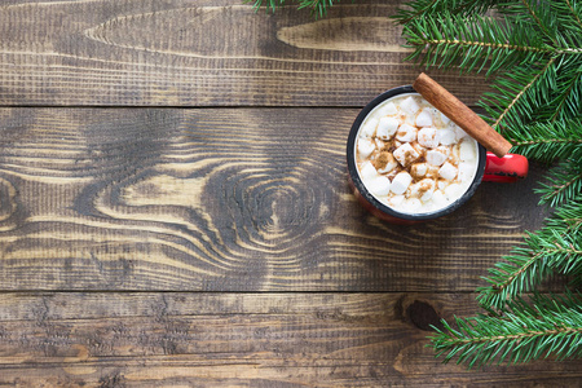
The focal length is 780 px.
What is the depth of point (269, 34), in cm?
54.6
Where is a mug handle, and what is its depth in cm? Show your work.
Pixel: (505, 168)
Edge pixels: (485, 171), (528, 166)
Size in the image = sqrt((528 - 485)^2 + (171 - 166)^2) = 43 px
Real size ≈ 2.7 cm
Distance from the camera = focal length * real size / size in the image = 780 * 2.7 / 43 = 49.0 cm
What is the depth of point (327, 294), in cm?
54.4
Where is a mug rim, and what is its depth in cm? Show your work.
Pixel: (373, 197)
Edge pixels: (352, 127), (458, 207)
Size in the image = sqrt((458 - 352)^2 + (207 - 127)^2) = 133 px
Real size ≈ 8.2 cm
Distance from the camera = focal length * real size / size in the image = 780 * 8.2 / 133 = 48.1 cm
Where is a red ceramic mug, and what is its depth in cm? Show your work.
Pixel: (483, 171)
Edge pixels: (348, 164), (523, 177)
Size in the image = sqrt((523 - 348)^2 + (177 - 164)^2) = 175 px
Real size ≈ 11.0 cm
Distance from the camera = focal length * real size / size in the image = 780 * 11.0 / 175 = 49.0 cm
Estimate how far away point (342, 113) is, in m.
0.544
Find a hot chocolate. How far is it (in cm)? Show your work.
Pixel: (414, 155)
Edge pixels: (365, 119), (464, 192)
Size in the image = sqrt((464 - 365)^2 + (192 - 119)^2) = 123 px
Real size ≈ 7.7 cm
Distance from the camera = focal length * real size / size in the image = 780 * 7.7 / 123 = 48.8 cm
